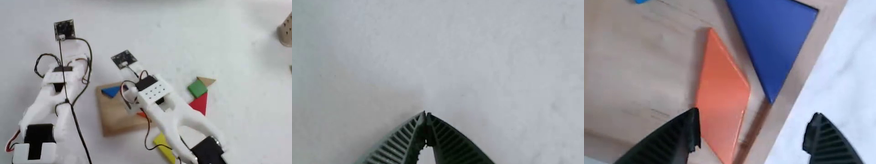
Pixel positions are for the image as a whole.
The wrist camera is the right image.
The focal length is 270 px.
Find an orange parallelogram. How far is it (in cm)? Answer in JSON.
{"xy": [722, 95], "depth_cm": 12.7}
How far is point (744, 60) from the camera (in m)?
0.127
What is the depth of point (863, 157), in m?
0.144
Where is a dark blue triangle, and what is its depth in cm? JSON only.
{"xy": [771, 31], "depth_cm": 11.7}
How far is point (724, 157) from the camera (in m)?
0.137
